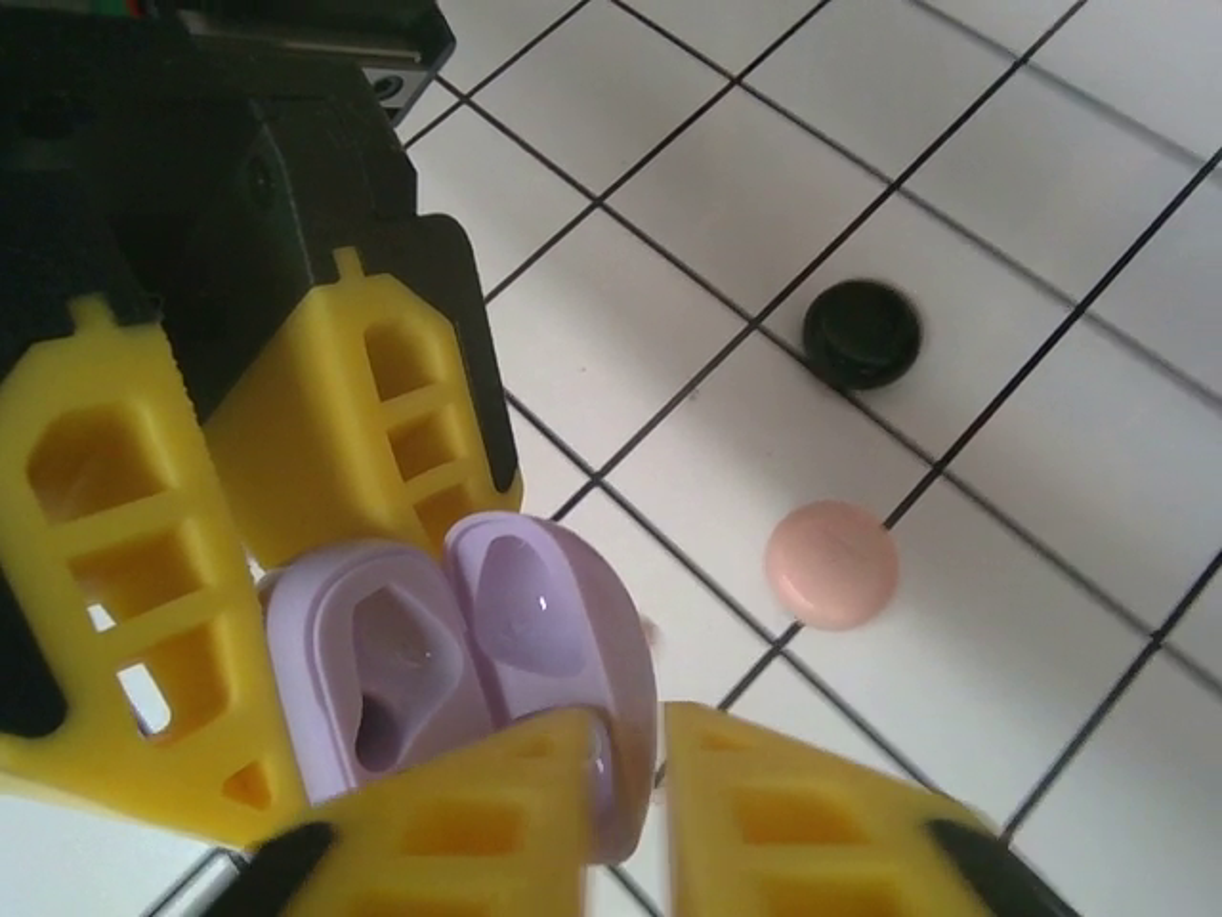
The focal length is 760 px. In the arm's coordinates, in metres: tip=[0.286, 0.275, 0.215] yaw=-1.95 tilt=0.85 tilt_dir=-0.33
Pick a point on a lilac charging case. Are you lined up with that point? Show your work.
Lilac charging case: pixel (405, 660)
Where the gripper would land if lowered vertically: (627, 744)
Error right in the picture ≈ -0.027 m
Error up in the picture ≈ 0.011 m
Picture right, in the arm's axes = (cos(yaw), sin(yaw)) = (cos(-1.95), sin(-1.95)) = (-0.370, -0.929)
Picture up, in the arm's axes = (-sin(yaw), cos(yaw)) = (0.929, -0.370)
Move = error right × picture right + error up × picture up = -0.027 × (-0.370, -0.929) + 0.011 × (0.929, -0.370) = (0.020, 0.021) m
Goal = tip + move = (0.286, 0.275) + (0.020, 0.021) = (0.306, 0.296) m
Distance to move = √(0.020² + 0.021²) = 0.029 m
Lined up (within 0.02 m)? 0.029 ≥ 0.02, so no
